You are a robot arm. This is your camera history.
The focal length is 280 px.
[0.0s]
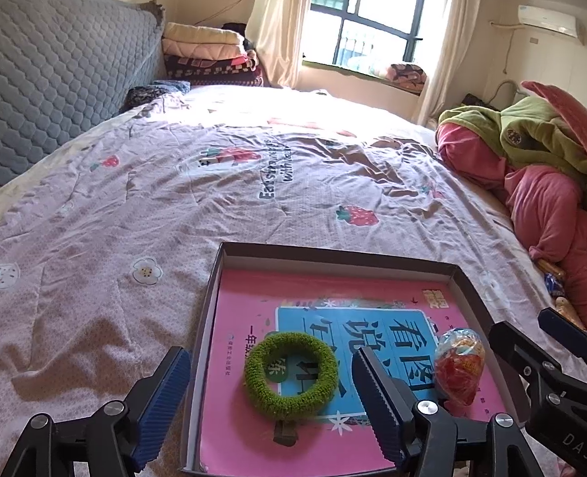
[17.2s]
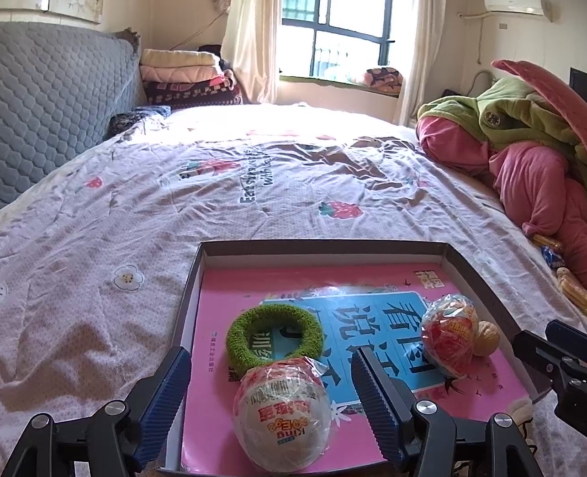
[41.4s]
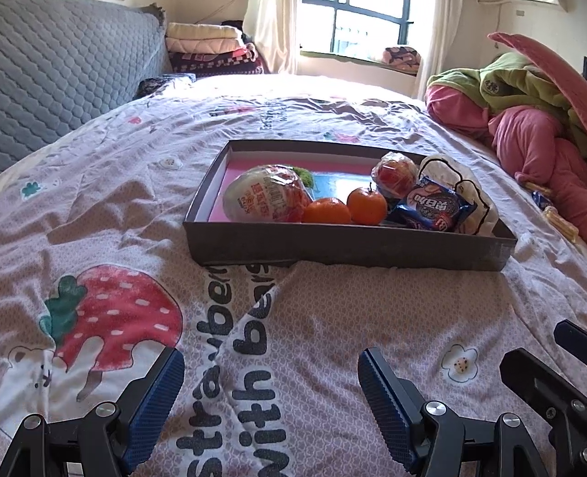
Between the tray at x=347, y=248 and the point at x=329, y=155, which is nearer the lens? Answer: the tray at x=347, y=248
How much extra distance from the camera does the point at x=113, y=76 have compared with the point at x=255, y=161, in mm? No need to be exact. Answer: ~455mm
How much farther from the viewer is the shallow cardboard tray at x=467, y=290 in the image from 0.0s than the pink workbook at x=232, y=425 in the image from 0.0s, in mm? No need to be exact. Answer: ~140mm
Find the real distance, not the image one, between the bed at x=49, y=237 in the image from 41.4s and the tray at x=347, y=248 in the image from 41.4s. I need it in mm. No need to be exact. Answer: ~296mm
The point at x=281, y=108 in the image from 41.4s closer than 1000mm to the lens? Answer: yes
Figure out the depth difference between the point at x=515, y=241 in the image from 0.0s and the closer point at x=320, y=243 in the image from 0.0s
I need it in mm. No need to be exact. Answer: ~180mm
